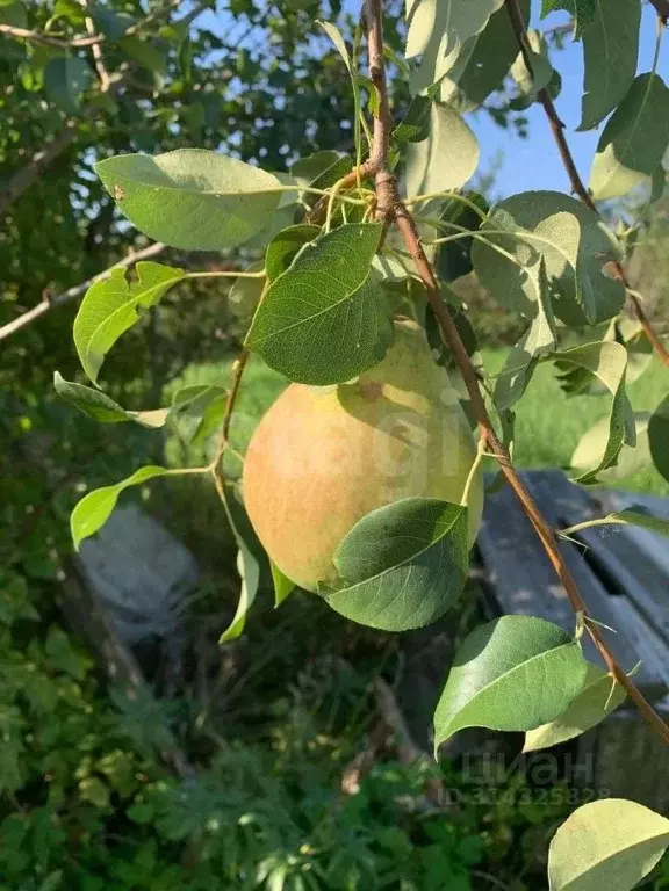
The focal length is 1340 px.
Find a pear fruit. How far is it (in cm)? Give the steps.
Position in the image: (357, 457)
Opposite edges: (257, 531), (450, 385)
Span in the image = sqrt((450 - 257)^2 + (531 - 385)^2) = 242 px
Actual span: about 8.2 cm
Depth = focal length * actual span / span in the image = 1340 * 8.2 / 242 = 45.4 cm
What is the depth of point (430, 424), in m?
0.453
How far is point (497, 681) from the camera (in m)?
0.407
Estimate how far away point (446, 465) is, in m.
0.448
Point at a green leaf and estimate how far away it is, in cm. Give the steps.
Position in the image: (191, 197)
Opposite edges: (102, 181), (274, 209)
Span in the image = sqrt((274 - 102)^2 + (209 - 181)^2) = 174 px
Actual span: about 5.6 cm
Depth = focal length * actual span / span in the image = 1340 * 5.6 / 174 = 43.1 cm
